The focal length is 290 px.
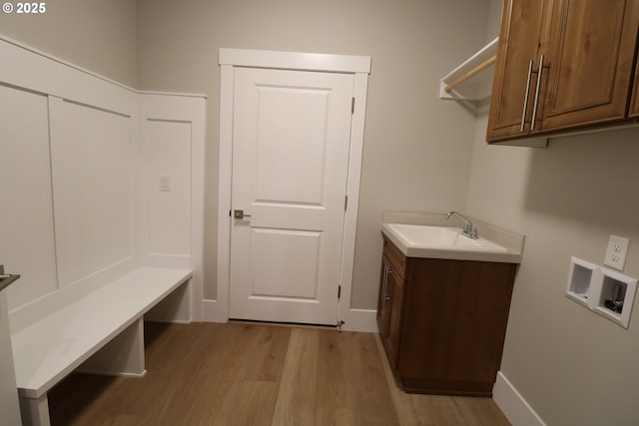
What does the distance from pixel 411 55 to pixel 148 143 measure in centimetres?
211

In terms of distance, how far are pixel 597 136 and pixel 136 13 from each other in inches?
115

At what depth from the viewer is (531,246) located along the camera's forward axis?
5.11 feet

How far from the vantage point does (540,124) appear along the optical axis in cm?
111

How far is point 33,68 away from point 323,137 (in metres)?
1.65

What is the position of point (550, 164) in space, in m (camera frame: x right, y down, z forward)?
(1.14, -0.24, 1.45)

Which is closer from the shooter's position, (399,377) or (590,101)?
(590,101)

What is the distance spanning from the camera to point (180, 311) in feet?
7.95

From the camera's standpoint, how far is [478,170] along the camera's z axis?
2154mm

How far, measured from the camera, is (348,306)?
7.97 feet

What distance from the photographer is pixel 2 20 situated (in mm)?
1292

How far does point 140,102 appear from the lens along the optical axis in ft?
7.34

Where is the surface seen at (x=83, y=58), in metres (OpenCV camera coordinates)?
(-1.39, -0.91, 1.73)

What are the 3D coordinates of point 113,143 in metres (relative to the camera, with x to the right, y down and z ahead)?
(-1.41, -0.48, 2.02)

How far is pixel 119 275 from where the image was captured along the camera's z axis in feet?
7.06

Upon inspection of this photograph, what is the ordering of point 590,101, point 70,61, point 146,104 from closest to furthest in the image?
1. point 590,101
2. point 70,61
3. point 146,104

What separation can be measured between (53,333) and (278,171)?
160cm

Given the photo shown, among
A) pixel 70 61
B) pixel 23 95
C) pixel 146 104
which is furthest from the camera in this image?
pixel 146 104

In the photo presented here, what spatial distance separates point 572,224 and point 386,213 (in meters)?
1.18

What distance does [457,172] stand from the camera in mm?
2277

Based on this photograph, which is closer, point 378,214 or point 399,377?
point 399,377

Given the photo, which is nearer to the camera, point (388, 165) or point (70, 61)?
point (70, 61)

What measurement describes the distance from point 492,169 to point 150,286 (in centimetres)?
247
